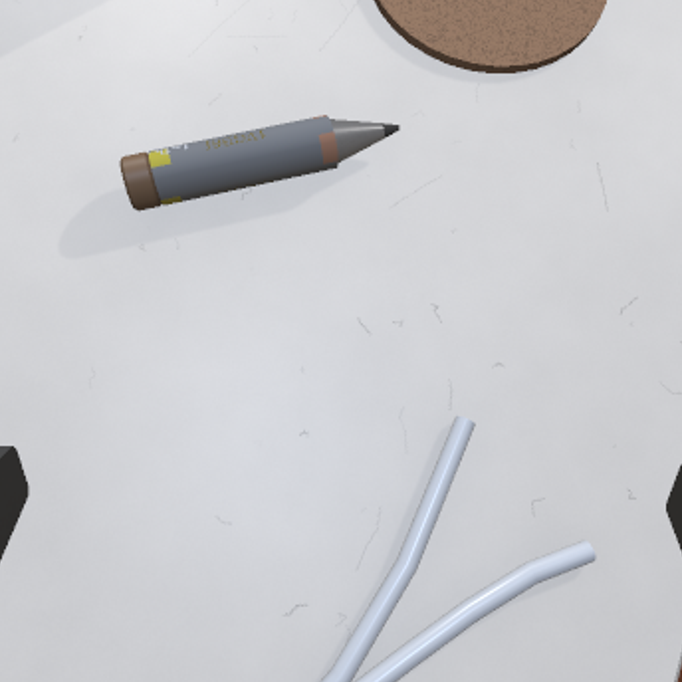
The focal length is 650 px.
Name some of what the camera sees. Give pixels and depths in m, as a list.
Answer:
- marker [244,159]: 0.199 m

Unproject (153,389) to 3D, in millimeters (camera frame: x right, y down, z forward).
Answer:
(-56, 14, 194)

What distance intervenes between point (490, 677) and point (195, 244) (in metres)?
0.153

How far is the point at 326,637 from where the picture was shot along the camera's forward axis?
17.9cm

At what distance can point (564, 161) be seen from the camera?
22.4 centimetres

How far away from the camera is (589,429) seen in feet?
0.653

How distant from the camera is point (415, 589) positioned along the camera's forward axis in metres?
0.183

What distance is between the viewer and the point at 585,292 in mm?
211

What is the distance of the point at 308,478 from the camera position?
0.623ft

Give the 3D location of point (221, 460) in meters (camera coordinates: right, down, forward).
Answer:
(-0.035, 0.035, 0.190)

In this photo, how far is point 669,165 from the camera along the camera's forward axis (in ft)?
0.744

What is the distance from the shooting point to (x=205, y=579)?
181 mm
